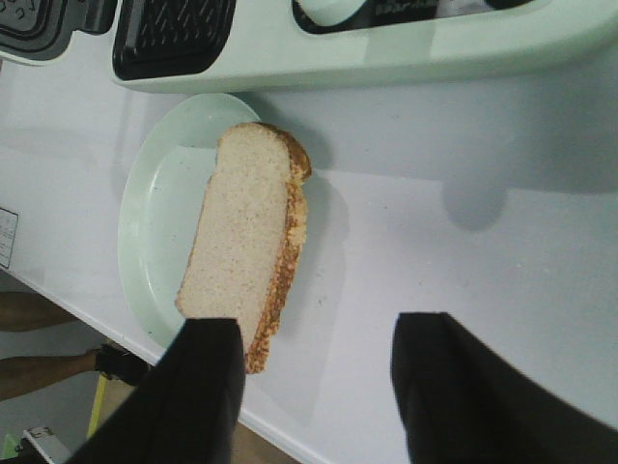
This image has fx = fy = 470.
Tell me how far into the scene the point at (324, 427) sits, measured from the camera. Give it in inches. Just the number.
10.7
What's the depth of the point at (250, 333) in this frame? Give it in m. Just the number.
0.279
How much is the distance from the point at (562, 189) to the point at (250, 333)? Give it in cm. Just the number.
17.9
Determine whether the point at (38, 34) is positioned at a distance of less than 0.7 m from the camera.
Yes
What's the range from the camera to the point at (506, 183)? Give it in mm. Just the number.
227
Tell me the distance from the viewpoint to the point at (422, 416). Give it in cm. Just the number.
8.7
